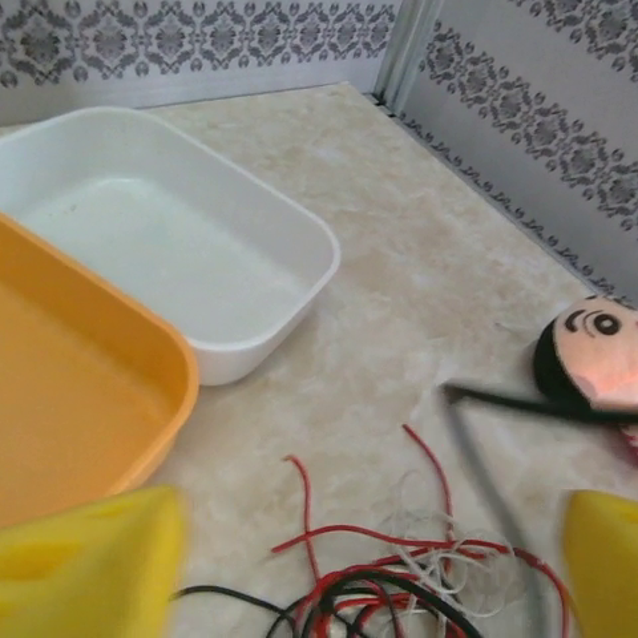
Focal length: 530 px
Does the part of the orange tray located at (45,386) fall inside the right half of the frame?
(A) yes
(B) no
B
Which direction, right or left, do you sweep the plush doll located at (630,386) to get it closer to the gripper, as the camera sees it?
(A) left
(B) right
A
